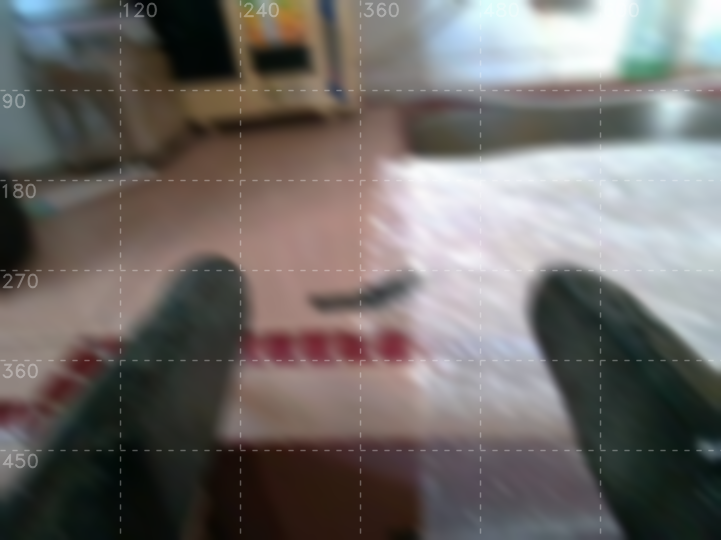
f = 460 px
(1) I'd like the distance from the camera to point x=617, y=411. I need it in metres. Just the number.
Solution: 0.071
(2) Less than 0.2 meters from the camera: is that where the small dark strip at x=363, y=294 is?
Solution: no
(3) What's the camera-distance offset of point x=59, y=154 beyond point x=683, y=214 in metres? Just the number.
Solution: 0.248
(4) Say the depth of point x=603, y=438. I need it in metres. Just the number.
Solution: 0.075
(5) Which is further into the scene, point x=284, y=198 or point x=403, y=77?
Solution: point x=403, y=77
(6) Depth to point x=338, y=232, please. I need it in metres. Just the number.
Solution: 0.336
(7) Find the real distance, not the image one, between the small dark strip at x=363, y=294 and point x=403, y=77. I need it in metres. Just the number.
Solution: 0.520
